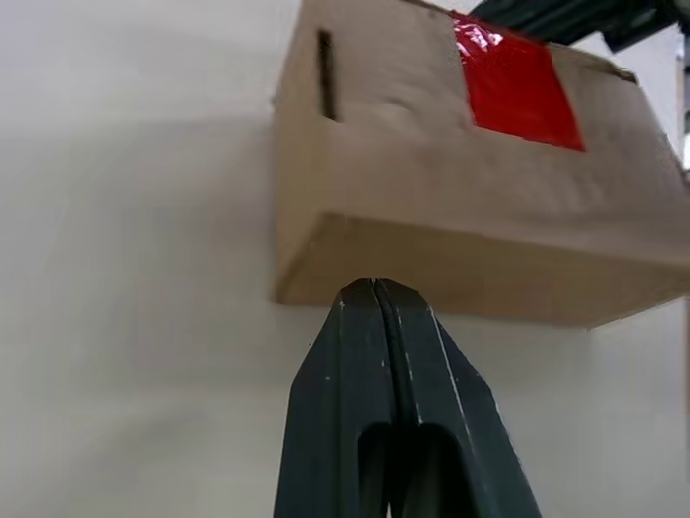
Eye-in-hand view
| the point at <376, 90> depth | 0.117m. |
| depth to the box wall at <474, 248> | 0.111m. |
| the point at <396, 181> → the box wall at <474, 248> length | 0.028m. |
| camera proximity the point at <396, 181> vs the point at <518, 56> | The point at <396, 181>. |
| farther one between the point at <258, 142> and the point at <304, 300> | The point at <258, 142>. |
